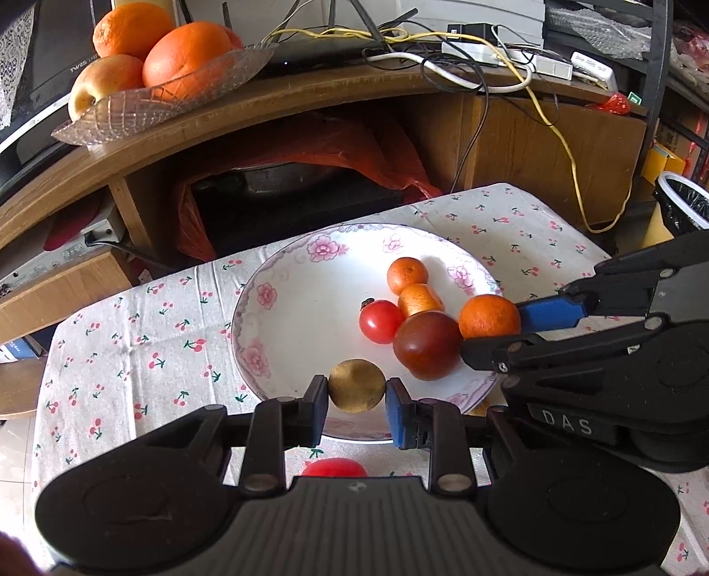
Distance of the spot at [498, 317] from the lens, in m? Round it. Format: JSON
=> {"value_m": 0.16}
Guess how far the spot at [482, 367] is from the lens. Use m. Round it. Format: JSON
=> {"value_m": 0.16}
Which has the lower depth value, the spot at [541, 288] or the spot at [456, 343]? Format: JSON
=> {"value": "spot at [456, 343]"}
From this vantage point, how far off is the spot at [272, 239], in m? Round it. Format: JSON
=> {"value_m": 0.38}
